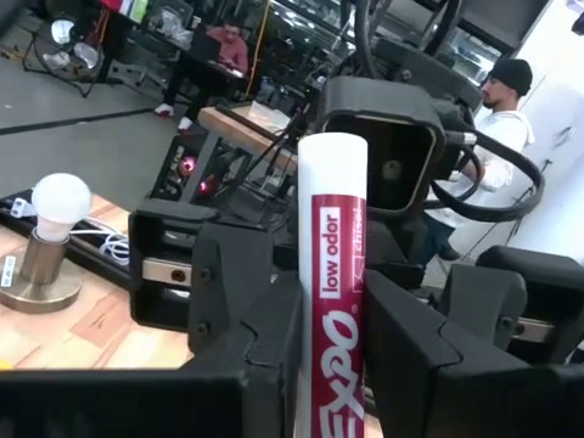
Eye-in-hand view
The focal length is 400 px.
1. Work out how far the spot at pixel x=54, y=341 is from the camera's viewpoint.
Looks like 42.7cm.
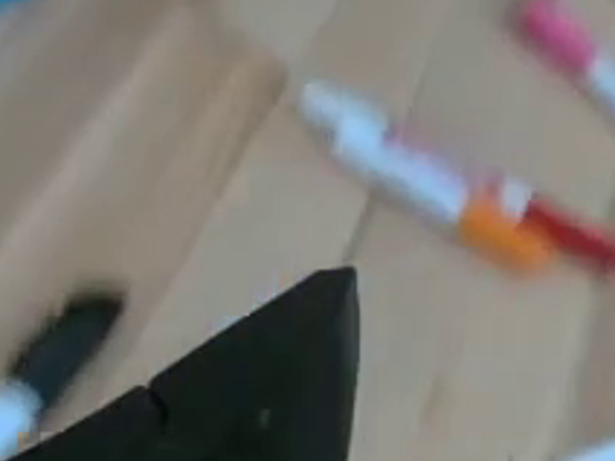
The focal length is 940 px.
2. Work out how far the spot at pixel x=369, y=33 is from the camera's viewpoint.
Looks like 35.6cm.
